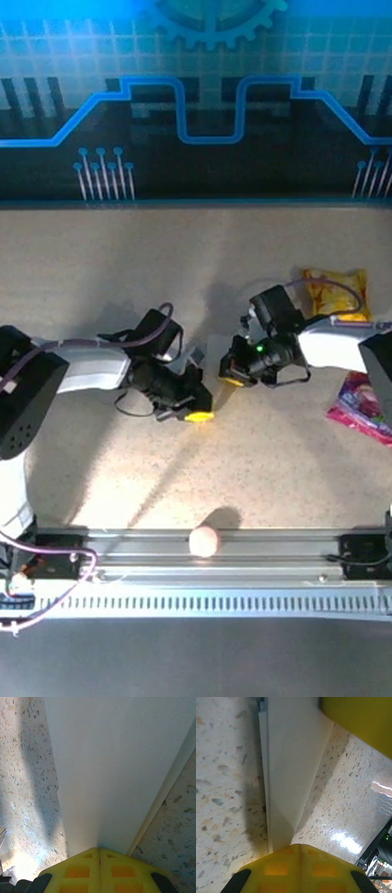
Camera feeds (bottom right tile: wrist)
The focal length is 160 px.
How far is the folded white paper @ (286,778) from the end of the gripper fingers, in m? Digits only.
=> 0.050
